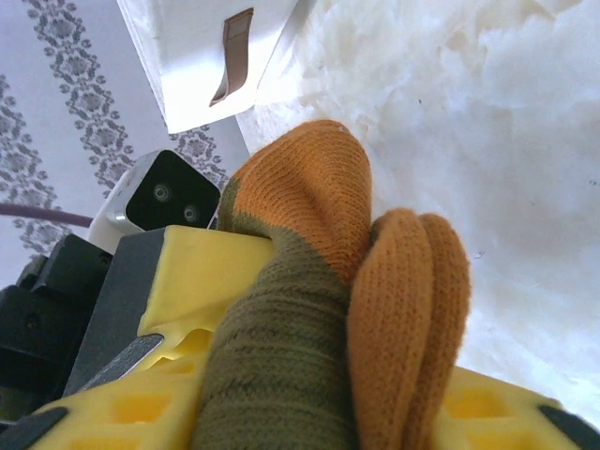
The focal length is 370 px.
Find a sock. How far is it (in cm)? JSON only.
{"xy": [409, 305], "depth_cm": 6.4}
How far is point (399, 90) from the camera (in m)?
0.198
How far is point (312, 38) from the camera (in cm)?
26.3
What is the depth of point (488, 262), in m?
0.183
